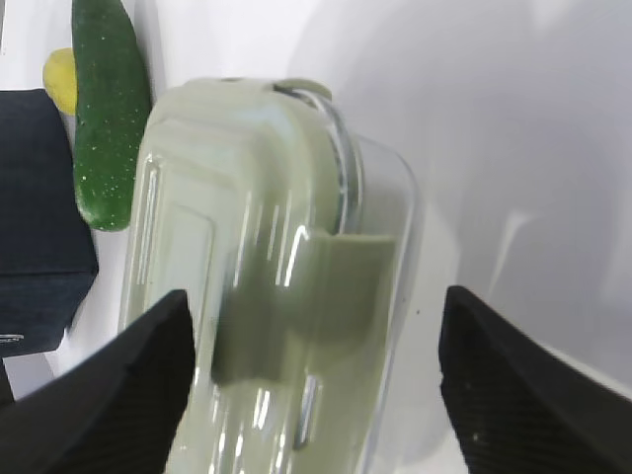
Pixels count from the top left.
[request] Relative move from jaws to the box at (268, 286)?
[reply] 1.0 cm to the left / 1.6 cm up / 0.9 cm back
